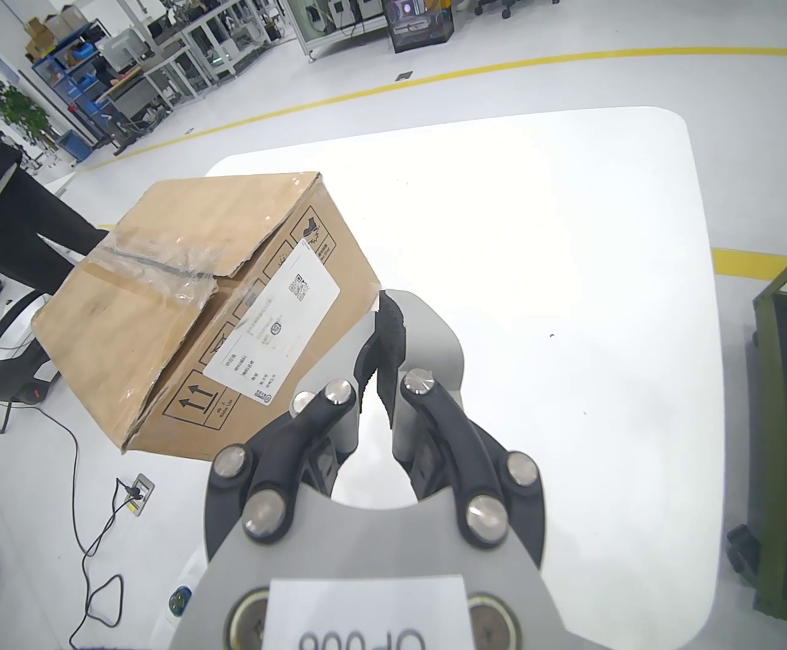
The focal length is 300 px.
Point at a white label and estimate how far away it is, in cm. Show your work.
Location: (258, 355)
Edge pixels: (234, 389), (323, 267)
Span in pixels = √((323 − 234)² + (389 − 267)²) = 151 px
True span ≈ 12.2 cm
Depth = focal length × true span / span in pixels = 300 × 12.2 / 151 = 24.2 cm
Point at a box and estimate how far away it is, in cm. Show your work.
Location: (138, 321)
Edge pixels: (99, 425), (324, 187)
Span in pixels = √((324 − 99)² + (425 − 187)²) = 328 px
True span ≈ 23.2 cm
Depth = focal length × true span / span in pixels = 300 × 23.2 / 328 = 21.2 cm
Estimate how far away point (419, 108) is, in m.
1.802
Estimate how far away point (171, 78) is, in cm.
411.2
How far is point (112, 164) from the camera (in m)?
3.963
